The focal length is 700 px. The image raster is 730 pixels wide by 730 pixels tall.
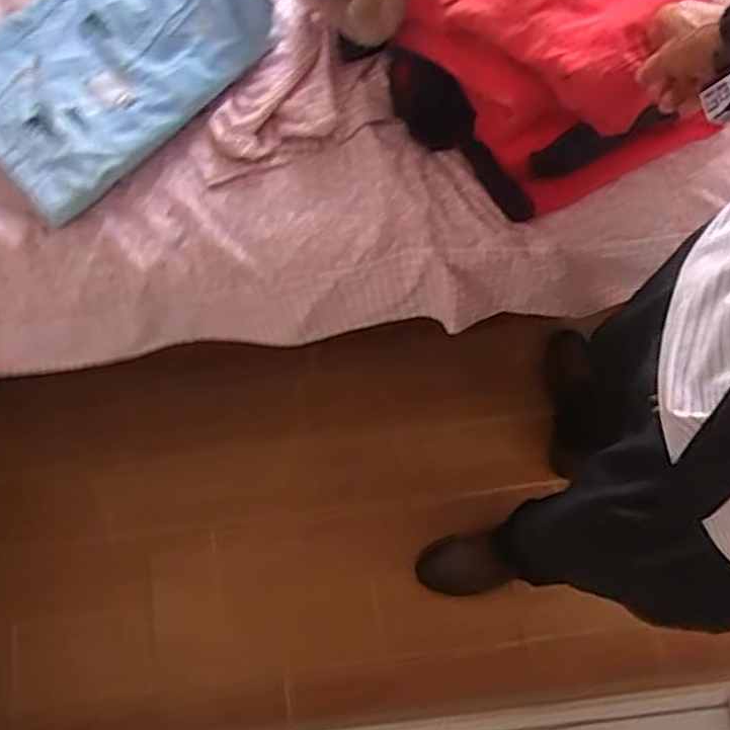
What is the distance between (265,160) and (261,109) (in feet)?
0.19

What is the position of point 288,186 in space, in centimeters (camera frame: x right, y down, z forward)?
(-9.0, -20.7, 80.0)

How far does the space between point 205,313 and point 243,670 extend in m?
0.63

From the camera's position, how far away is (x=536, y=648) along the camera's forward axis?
1199 millimetres

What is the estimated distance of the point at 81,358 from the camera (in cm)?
90.1

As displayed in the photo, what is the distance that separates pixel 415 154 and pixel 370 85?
0.10 meters

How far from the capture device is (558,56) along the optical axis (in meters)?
0.67

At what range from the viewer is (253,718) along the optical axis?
111.6 cm

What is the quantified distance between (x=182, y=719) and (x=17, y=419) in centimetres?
56.4

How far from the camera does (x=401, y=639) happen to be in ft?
3.90

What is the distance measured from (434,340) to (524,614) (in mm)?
501

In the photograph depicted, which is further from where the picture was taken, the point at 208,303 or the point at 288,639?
the point at 288,639

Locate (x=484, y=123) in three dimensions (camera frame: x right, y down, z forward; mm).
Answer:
(132, -269, 770)

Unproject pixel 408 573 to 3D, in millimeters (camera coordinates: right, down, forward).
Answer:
(74, 357, 1217)

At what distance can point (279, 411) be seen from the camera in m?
1.31

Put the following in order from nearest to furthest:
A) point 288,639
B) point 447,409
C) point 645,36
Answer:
point 645,36, point 288,639, point 447,409

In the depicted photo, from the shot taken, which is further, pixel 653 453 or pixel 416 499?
pixel 416 499

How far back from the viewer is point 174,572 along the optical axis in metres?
1.22

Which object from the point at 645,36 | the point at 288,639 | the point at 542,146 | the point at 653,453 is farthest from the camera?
the point at 288,639

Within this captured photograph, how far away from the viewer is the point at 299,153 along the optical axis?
797 mm

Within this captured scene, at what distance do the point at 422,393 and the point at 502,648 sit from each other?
1.487 ft

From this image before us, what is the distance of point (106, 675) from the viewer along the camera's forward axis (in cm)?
116.4

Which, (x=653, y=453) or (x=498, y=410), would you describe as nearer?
(x=653, y=453)
